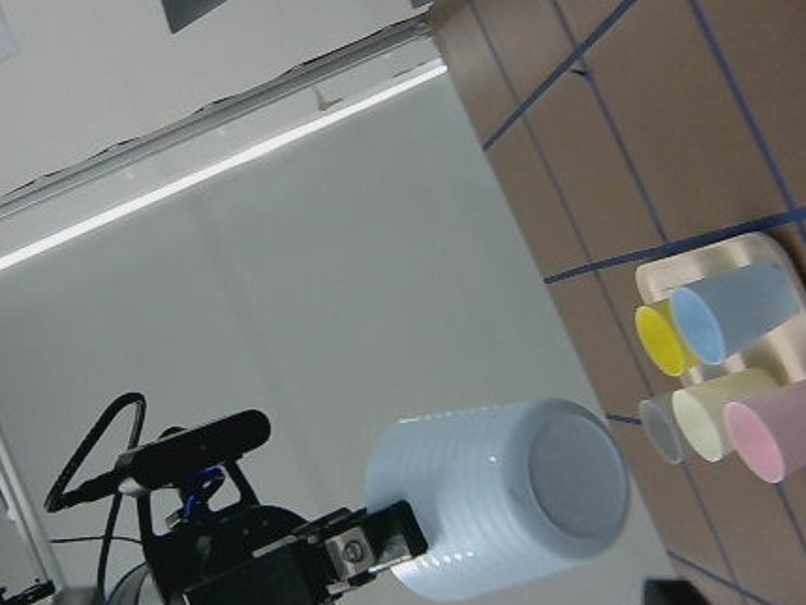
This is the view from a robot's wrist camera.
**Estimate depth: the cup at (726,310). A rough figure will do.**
29 in

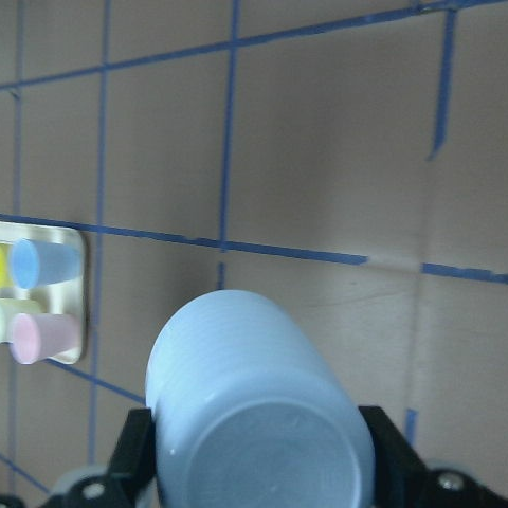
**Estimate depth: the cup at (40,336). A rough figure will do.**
28 in

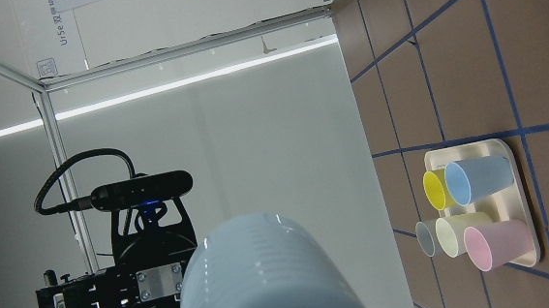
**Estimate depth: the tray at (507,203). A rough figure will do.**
30 in

